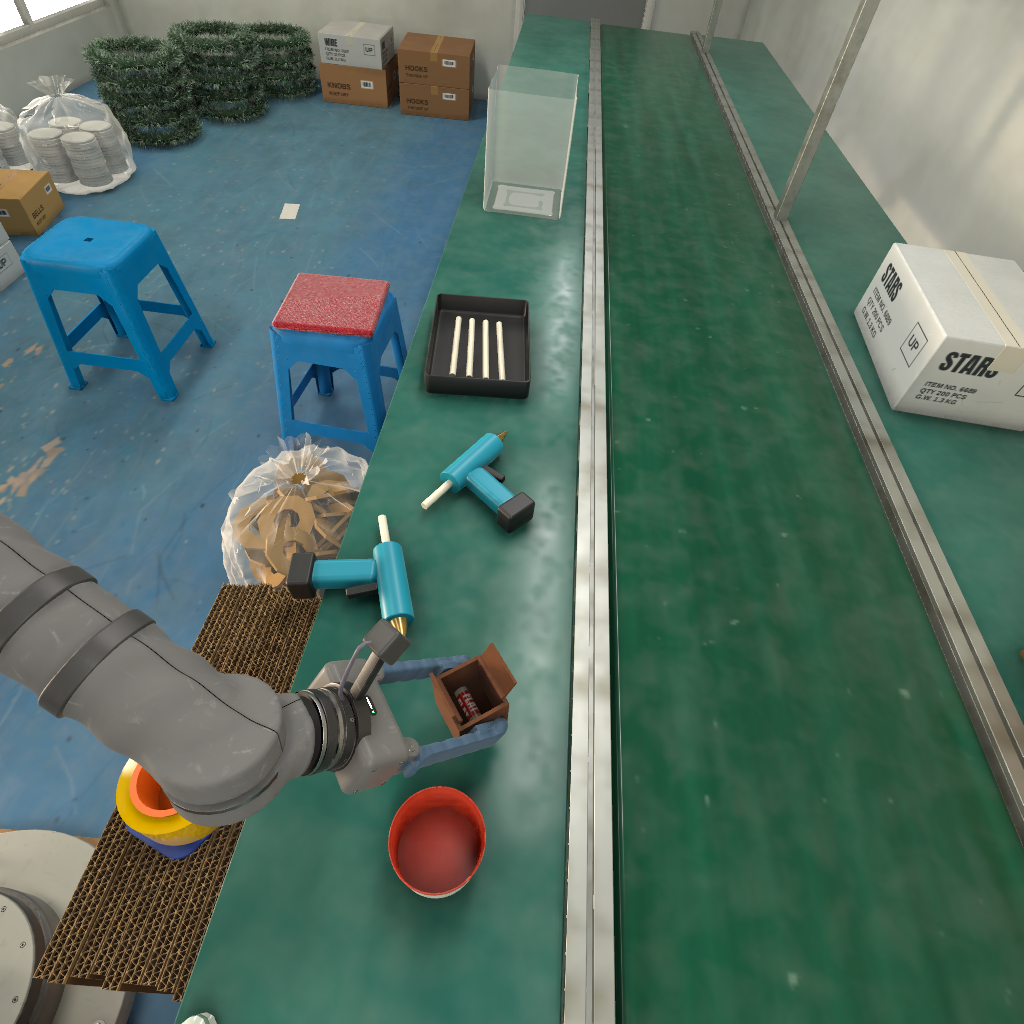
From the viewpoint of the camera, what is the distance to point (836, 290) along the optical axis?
138.1 cm

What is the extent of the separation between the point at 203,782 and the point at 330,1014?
0.290 m

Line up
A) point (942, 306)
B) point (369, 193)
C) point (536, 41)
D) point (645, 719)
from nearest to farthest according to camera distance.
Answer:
point (645, 719)
point (942, 306)
point (536, 41)
point (369, 193)

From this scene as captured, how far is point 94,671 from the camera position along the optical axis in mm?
370

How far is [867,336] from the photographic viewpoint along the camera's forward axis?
1238mm

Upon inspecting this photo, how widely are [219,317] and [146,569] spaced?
1219mm

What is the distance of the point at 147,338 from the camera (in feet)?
6.229

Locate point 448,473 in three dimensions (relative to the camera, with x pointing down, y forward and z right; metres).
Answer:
(-0.056, 0.860, -0.092)

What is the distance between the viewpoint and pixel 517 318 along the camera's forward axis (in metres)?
1.194

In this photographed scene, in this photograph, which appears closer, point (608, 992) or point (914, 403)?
point (608, 992)

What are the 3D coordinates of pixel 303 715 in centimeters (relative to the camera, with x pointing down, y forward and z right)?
(15.1, 44.4, -15.5)

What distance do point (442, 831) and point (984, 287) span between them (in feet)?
4.255

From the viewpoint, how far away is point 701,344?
1193 mm

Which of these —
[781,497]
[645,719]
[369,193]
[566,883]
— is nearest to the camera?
[566,883]

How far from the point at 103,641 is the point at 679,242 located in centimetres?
148.8

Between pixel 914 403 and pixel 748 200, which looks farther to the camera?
pixel 748 200

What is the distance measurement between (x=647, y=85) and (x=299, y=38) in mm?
2826

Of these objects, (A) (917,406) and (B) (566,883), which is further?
(A) (917,406)

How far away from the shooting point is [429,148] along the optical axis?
368.3 centimetres

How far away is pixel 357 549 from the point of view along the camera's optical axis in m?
0.807

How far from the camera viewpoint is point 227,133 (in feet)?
11.743

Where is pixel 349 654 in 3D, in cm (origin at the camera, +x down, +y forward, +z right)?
(16.9, 70.9, -19.3)

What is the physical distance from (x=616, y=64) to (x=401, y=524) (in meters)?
2.556
